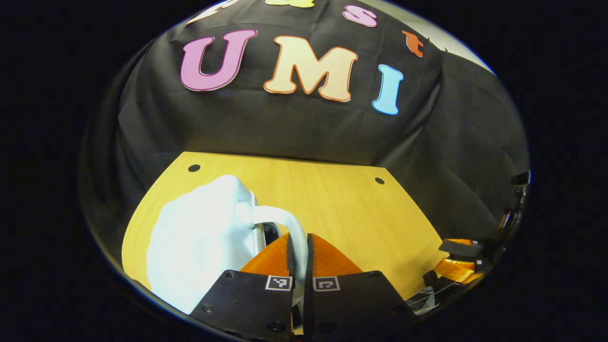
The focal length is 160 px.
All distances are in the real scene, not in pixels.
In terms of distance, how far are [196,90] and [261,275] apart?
2.099 feet

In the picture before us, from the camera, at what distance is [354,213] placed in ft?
1.553

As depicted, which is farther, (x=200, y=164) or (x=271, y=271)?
(x=200, y=164)

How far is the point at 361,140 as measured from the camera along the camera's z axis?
2.195ft

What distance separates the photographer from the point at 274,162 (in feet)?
2.100

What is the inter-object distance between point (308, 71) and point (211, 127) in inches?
17.32

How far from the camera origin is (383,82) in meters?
0.478

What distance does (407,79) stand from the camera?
1.518 ft

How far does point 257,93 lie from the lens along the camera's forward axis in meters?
0.449

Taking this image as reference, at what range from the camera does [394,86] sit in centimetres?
49.0

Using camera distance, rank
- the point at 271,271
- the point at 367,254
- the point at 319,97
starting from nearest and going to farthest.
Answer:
the point at 271,271, the point at 367,254, the point at 319,97

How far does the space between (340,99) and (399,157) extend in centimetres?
52.1

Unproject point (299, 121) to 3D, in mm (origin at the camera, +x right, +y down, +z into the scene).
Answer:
(-15, -231, 559)

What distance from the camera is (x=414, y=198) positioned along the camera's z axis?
840 mm

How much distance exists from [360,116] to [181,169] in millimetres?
796

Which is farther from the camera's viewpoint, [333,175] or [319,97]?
[333,175]

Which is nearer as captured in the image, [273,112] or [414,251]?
[414,251]

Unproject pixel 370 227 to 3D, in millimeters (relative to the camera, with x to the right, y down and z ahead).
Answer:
(213, 195, 426)

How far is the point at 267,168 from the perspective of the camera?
0.597 metres

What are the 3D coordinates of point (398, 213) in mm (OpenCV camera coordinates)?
(376, 177, 498)

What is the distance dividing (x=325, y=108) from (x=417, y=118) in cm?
56.3

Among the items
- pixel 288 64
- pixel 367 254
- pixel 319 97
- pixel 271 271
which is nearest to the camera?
pixel 271 271

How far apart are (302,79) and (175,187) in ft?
2.043
